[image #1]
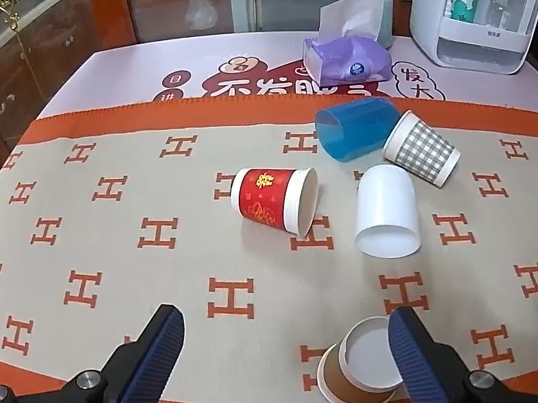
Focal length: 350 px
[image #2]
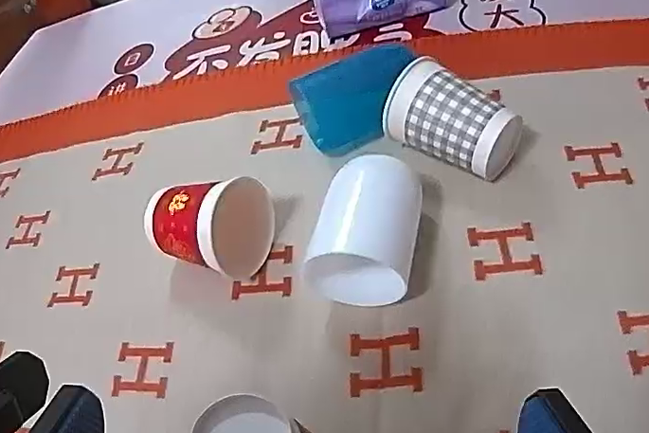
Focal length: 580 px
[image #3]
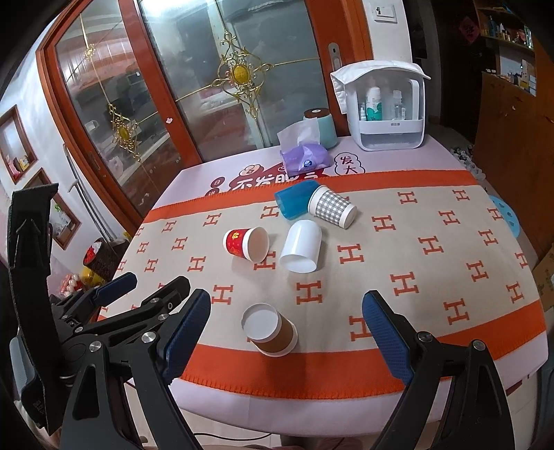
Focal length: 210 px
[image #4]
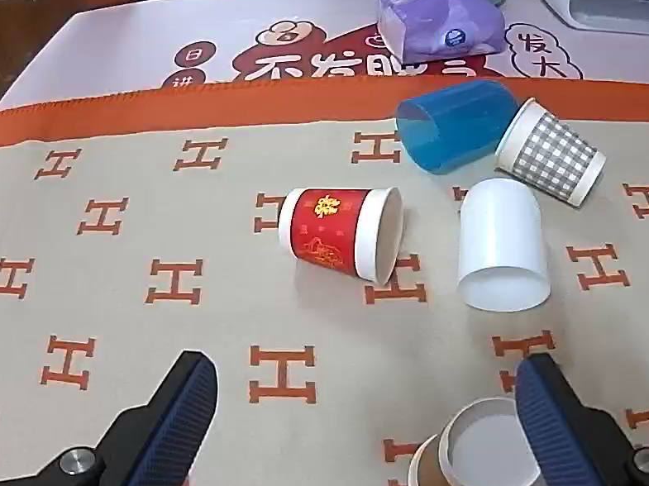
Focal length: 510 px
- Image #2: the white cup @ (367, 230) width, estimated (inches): 2.6
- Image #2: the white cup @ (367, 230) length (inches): 4.1
